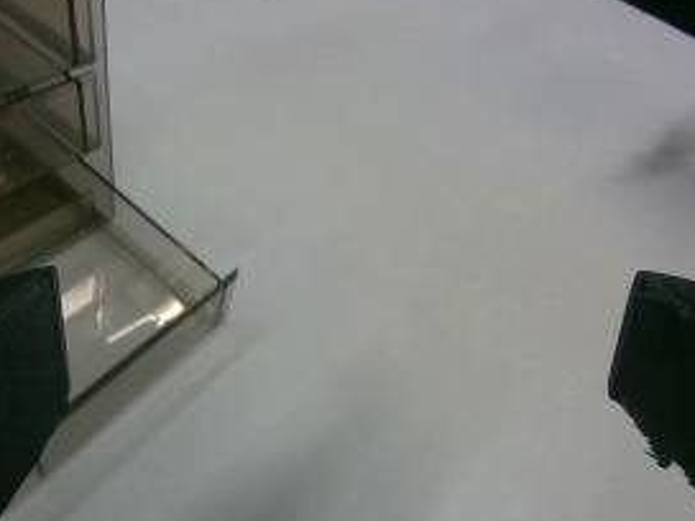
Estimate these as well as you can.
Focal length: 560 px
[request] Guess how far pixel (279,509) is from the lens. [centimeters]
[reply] The depth is 16.6 centimeters.
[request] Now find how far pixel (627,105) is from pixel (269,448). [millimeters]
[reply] I get 347 millimeters.
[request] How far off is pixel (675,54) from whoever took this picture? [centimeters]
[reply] 47.5 centimeters or so.
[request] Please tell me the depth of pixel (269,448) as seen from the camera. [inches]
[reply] Its depth is about 7.0 inches.
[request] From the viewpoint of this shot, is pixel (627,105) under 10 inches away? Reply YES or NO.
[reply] NO
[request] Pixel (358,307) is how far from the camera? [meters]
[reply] The depth is 0.224 meters.
